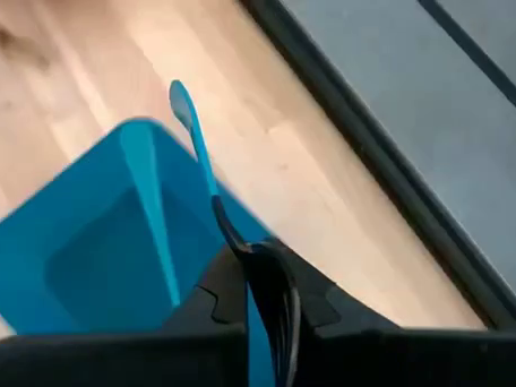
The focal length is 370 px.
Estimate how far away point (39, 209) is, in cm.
25.5
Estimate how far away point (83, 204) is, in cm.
25.9
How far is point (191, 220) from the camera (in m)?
0.263
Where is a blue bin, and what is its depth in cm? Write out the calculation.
Position in the image: (88, 264)
Opposite edges: (13, 328), (202, 174)
Apparent size = √((202 − 13)² + (328 − 174)²) = 244 px
Actual size ≈ 16.1 cm
Depth = focal length × actual size ÷ apparent size = 370 × 16.1 ÷ 244 = 24.4 cm
